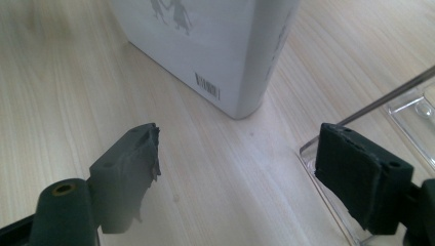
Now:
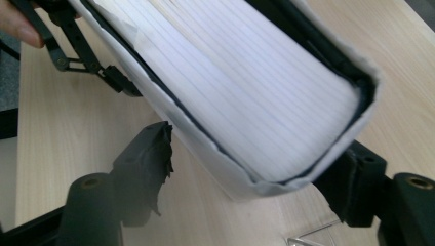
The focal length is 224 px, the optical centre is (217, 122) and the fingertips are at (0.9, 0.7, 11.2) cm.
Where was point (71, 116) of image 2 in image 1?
[28, 57]
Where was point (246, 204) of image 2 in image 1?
[246, 121]
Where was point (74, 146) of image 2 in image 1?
[36, 91]
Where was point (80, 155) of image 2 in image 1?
[44, 97]
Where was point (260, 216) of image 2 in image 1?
[264, 134]
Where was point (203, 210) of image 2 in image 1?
[197, 134]
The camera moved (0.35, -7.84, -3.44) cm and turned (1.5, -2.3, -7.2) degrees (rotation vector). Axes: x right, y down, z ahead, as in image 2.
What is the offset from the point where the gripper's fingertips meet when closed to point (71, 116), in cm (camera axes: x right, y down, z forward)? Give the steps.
In image 1: (28, 57)
Lens distortion: small
With the camera's turn undone = (28, 57) rotated by (-1.5, 2.3, 7.2) degrees = (53, 44)
Disparity in y = 44 - 116 = -72 px
Pixels from centre = 44 - 122 = -78 px
Depth = (focal length × move down - pixels from centre × move ahead) / disparity = (224 × (-7.84) - (-78) × (-3.44)) / (-72) = (-1756.16 - 268.32) / (-72) = -2024.48 / (-72) = 28.1 cm
Right of the camera ≈ -18.5 cm
Down from the camera ≈ -0.8 cm
From the fingertips = (right, down, depth) - fingertips = (-18.5, -0.8, 28.1) - (0.9, 0.7, 11.2) = (-19.4, -1.5, 16.9) cm
Between the fingers? no
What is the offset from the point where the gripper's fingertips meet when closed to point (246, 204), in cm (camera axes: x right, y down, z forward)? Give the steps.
In image 1: (246, 121)
Lens distortion: small
With the camera's turn undone = (246, 121) rotated by (-1.5, 2.3, 7.2) degrees = (255, 131)
Disparity in y = 131 - 204 = -73 px
Pixels from centre = 131 - 122 = 9 px
Depth = (focal length × move down - pixels from centre × move ahead) / disparity = (224 × (-7.84) - 9 × (-3.44)) / (-73) = (-1756.16 - (-30.96)) / (-73) = -1725.2 / (-73) = 23.6 cm
Right of the camera = (x - centre x) × depth / focal length = (246 - 217) × 23.6 / 224 = 3.1 cm
Down from the camera = (y - centre y) × depth / focal length = (204 - 122) × 23.6 / 224 = 8.6 cm
From the fingertips = (right, down, depth) - fingertips = (3.1, 8.6, 23.6) - (0.9, 0.7, 11.2) = (2.2, 7.9, 12.4) cm
Between the fingers? no
